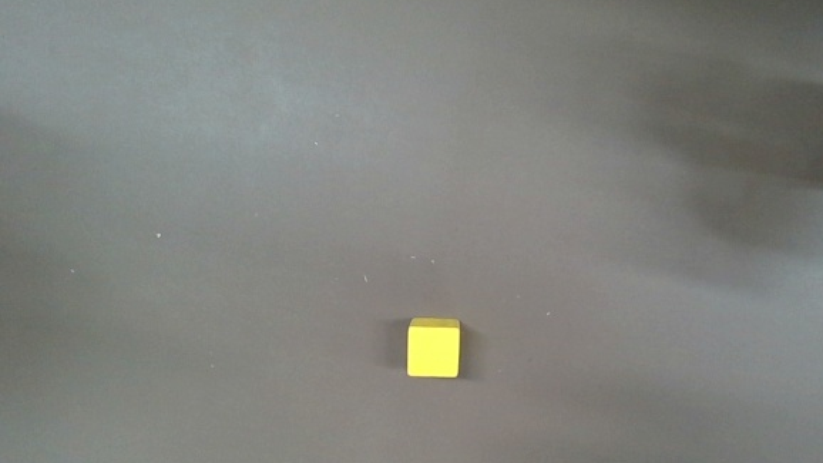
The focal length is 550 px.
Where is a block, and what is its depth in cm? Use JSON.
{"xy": [432, 348], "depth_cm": 53.2}
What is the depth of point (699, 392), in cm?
58.6
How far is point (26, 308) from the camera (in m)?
0.584
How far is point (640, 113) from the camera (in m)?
0.536
